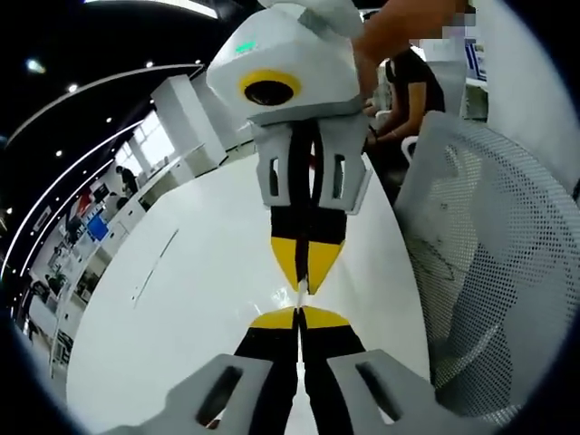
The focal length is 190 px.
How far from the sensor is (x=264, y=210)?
1.403 ft

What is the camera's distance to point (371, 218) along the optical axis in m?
0.295

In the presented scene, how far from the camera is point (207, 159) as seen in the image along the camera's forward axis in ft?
12.672

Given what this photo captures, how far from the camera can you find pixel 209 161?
3.940 metres

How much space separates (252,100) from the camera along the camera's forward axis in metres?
0.080

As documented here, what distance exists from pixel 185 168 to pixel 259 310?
341.9 centimetres

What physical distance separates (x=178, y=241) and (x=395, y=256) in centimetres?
52.8

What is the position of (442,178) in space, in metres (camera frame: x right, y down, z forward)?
(0.187, -0.051, 0.186)

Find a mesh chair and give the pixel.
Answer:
[490,272]

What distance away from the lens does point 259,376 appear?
46mm

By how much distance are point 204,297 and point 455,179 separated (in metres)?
0.410

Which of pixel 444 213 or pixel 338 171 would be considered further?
pixel 444 213

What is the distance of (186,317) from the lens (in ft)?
0.857

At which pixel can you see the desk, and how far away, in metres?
(181, 299), 0.298 metres

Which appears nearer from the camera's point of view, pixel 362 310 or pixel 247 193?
pixel 362 310

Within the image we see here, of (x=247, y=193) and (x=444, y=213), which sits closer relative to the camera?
(x=444, y=213)

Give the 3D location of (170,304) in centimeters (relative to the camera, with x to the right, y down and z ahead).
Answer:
(-24.8, 17.2, 29.5)

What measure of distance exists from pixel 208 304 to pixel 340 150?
298mm

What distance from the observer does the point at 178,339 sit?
22.8 cm
